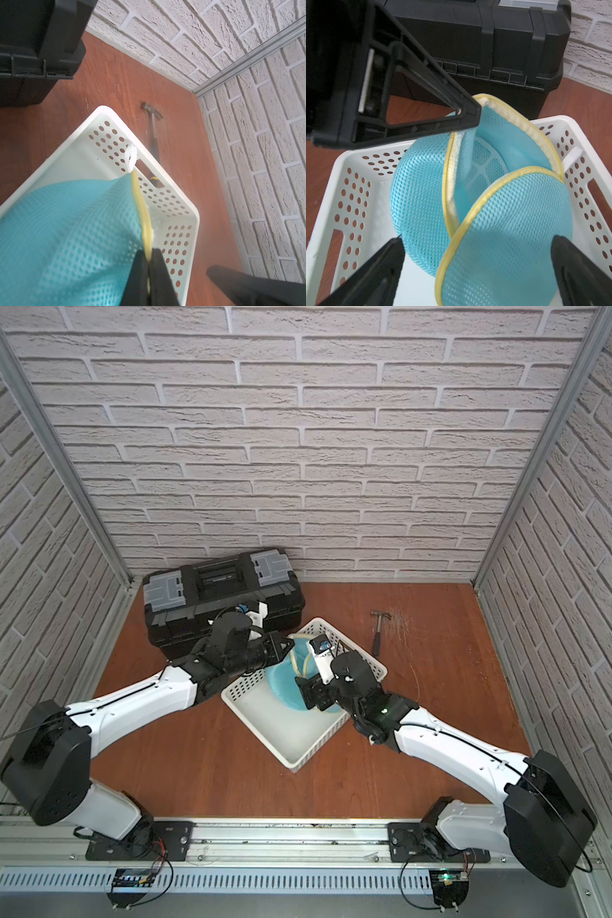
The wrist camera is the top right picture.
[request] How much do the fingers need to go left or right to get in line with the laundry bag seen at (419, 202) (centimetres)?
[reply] I'd say 5.0cm left.
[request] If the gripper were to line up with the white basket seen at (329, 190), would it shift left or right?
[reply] Should be left.
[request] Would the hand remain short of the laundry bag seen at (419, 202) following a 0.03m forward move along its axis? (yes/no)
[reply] yes
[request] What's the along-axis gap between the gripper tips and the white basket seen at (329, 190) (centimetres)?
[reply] The white basket seen at (329, 190) is 9.6cm ahead.
